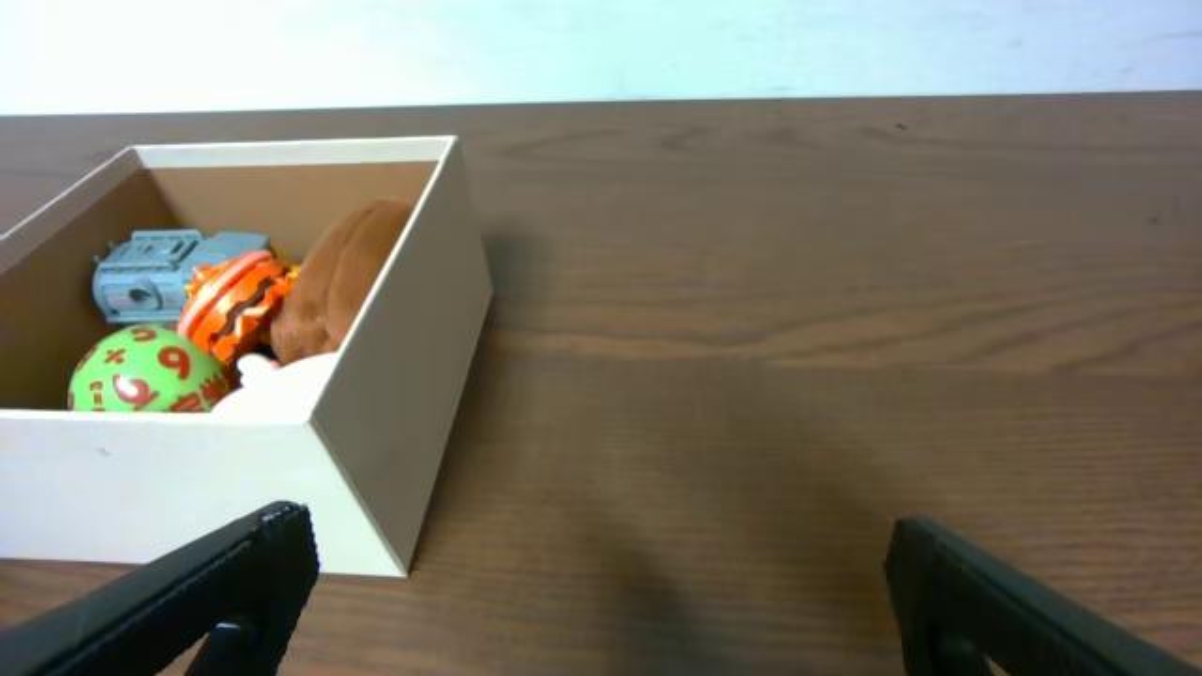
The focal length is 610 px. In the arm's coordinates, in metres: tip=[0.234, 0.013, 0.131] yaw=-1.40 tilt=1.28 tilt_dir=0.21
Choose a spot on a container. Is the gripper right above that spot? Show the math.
Container: at (385, 402)
Spot straight below the gripper: below the picture
Error right in the picture ≈ -0.088 m
Error up in the picture ≈ 0.107 m
Picture right, in the arm's axes = (cos(yaw), sin(yaw)) = (cos(-1.40), sin(-1.40)) = (0.170, -0.985)
Picture up, in the arm's axes = (-sin(yaw), cos(yaw)) = (0.985, 0.170)
Move = error right × picture right + error up × picture up = -0.088 × (0.170, -0.985) + 0.107 × (0.985, 0.170) = (0.090, 0.105) m
Target = tip + move = (0.234, 0.013) + (0.090, 0.105) = (0.324, 0.118) m
Length of the move = √(0.090² + 0.105²) = 0.138 m
Lined up (within 0.02 m)? 0.138 ≥ 0.02, so no
